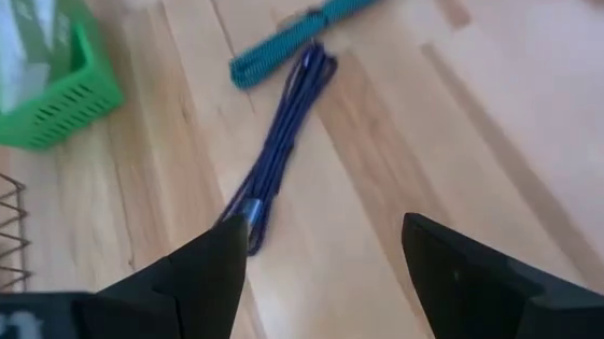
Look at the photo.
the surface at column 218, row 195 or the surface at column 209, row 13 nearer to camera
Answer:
The surface at column 218, row 195.
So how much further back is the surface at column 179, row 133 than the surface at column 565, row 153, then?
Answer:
5.9cm.
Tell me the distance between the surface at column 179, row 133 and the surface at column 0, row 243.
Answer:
16.6cm.
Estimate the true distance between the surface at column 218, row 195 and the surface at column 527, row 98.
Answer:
22.1cm.
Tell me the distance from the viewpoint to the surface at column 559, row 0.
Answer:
25.3cm.
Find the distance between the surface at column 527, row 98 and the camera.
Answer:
23.3cm.
